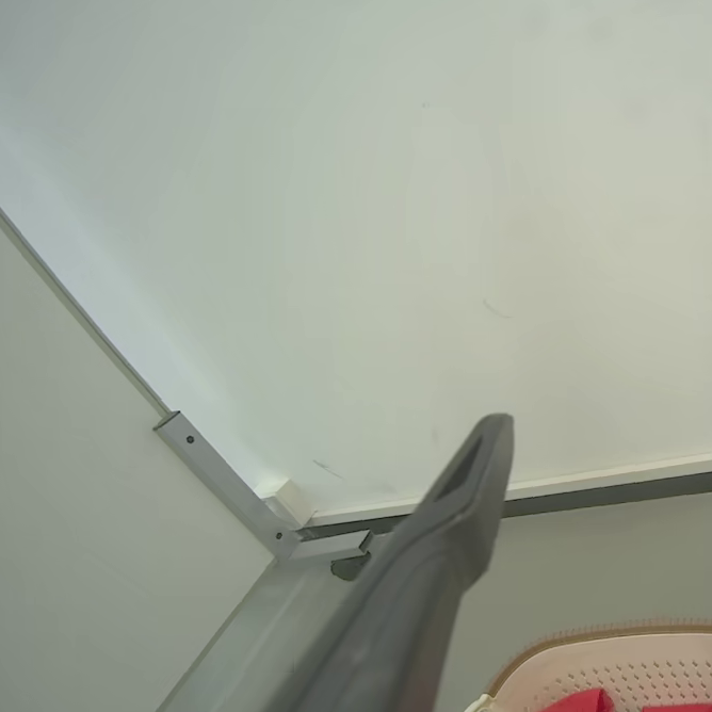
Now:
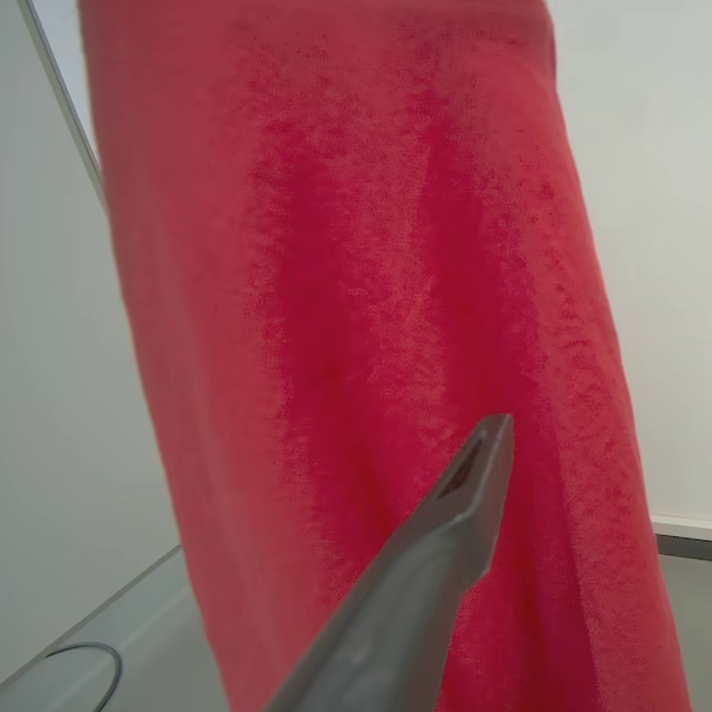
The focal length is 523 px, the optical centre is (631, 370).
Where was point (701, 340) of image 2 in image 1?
[671, 274]
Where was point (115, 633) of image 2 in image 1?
[204, 700]
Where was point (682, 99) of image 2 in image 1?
[583, 35]
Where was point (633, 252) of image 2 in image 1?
[580, 205]
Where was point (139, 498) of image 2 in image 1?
[184, 573]
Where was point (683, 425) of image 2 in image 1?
[678, 363]
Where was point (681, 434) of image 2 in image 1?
[678, 372]
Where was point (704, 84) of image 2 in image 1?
[600, 13]
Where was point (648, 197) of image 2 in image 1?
[579, 145]
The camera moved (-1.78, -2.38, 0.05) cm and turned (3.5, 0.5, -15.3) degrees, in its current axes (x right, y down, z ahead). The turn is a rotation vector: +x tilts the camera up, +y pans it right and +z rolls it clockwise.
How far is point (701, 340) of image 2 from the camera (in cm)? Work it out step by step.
Same point in image 1: (671, 274)
Lens distortion: small
Without the rotation = (671, 274) rotated by (-3.5, -0.5, 15.3) degrees = (686, 320)
Disparity in y = 320 - 340 = -20 px
Pixels from centre = 320 - 370 = -50 px
Depth = (focal length * move down - pixels from centre * move ahead) / disparity = (523 * (-2.38) - (-50) * 0.05) / (-20) = (-1244.74 - (-2.5)) / (-20) = -1242.24 / (-20) = 62.1 cm
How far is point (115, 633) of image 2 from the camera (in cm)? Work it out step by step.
Same point in image 1: (204, 700)
Lens distortion: too large to triangulate
Depth ≈ 68.3 cm
